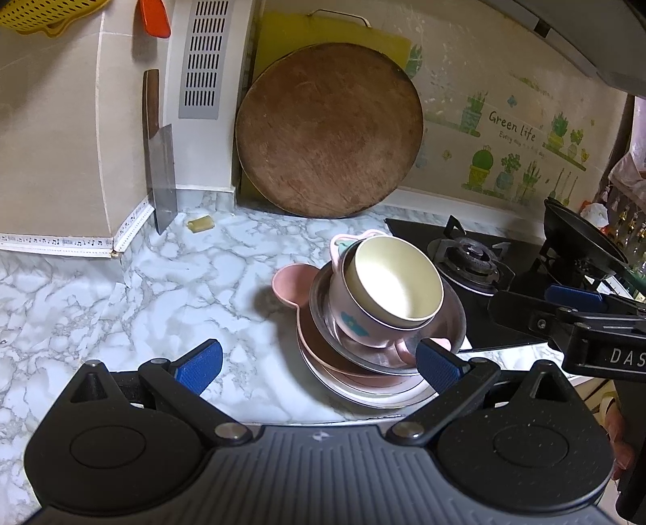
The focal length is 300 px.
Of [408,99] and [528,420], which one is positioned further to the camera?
[408,99]

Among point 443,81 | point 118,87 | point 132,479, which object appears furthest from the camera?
point 443,81

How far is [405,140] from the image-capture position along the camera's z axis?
1.859ft

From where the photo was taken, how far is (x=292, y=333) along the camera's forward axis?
384 mm

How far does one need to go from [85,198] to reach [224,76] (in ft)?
1.040

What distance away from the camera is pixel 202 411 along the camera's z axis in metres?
0.067

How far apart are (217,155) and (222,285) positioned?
26.7 cm

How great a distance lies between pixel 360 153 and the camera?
0.570m

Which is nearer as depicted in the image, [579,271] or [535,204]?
[579,271]

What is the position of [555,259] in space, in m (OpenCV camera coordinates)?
(0.692, -0.030, 0.693)

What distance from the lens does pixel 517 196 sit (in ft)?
2.680

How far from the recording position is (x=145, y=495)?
0.036m

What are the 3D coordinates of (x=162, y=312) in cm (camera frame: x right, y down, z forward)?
(-21.0, 5.8, 36.5)

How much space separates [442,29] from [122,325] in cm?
86.4

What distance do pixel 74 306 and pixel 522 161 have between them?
1128mm

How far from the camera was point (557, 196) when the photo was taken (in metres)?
0.829

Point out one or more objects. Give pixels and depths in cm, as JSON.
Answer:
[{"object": "shallow steel dish", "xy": [452, 319], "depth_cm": 32.8}, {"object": "pink eared plate", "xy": [289, 283], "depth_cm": 38.2}, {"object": "white plate", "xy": [363, 396], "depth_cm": 29.1}, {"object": "white marbled bench", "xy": [121, 291], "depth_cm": 37.4}]

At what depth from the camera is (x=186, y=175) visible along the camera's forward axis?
21.43 inches
